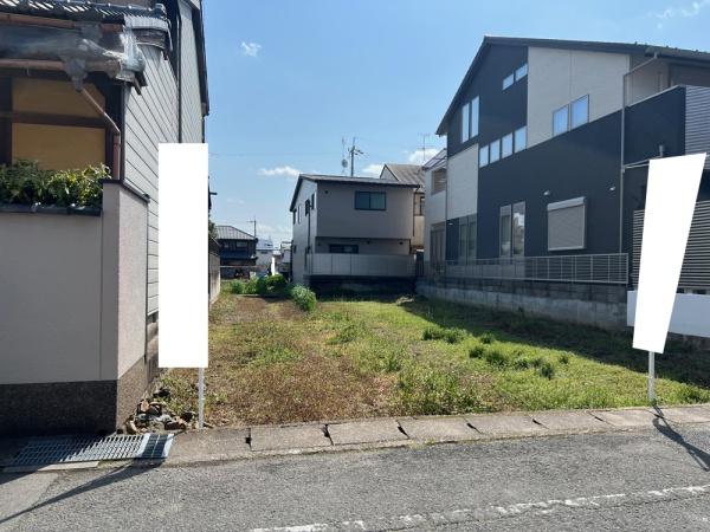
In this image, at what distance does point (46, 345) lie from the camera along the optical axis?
3.54 m

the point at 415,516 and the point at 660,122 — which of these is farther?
the point at 660,122

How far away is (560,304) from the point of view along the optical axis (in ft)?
36.9

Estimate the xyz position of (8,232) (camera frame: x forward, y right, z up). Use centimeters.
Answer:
(345, -256, 25)

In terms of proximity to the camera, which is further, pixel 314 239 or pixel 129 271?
pixel 314 239

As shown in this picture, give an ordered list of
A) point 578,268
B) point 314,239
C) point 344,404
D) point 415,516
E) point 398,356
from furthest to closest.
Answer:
point 314,239 > point 578,268 > point 398,356 > point 344,404 > point 415,516

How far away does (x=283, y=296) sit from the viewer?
20.8 m

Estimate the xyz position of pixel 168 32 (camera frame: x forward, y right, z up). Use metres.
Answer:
(4.99, -1.99, 2.50)

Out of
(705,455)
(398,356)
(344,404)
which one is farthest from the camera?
(398,356)

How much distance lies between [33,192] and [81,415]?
176 centimetres

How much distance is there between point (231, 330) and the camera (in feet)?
33.4

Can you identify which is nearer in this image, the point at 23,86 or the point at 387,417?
the point at 387,417

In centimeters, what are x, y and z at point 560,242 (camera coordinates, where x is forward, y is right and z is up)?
(1227, 540, 61)

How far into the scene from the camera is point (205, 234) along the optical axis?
3.84 meters

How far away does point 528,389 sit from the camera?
5.40 metres

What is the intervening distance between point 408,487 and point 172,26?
24.6ft

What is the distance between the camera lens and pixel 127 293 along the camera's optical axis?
12.8 ft

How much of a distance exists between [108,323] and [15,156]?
290 cm

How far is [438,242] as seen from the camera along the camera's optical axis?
68.9ft

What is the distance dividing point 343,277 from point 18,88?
16.1 metres

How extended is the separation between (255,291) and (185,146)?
20072 millimetres

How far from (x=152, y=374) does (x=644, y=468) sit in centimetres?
467

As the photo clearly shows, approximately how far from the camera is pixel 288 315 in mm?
13312
